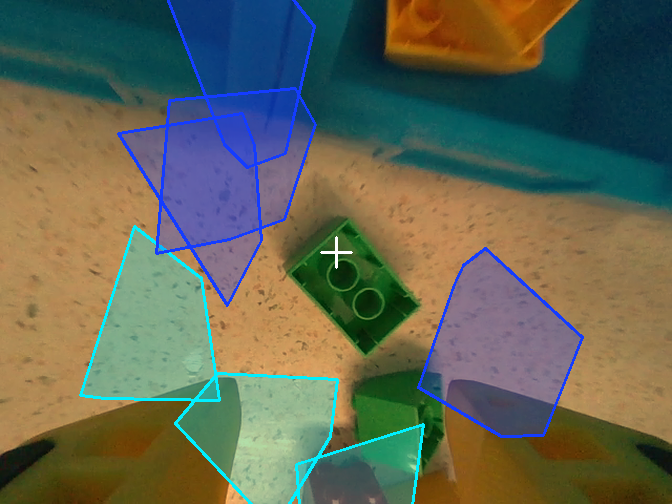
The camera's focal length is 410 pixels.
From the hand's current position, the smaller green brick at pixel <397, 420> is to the right.
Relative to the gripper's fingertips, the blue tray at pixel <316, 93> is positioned 0.3 in left, 2.4 in up and 1.9 in forward.
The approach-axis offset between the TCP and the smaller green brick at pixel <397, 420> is 2.0 in.
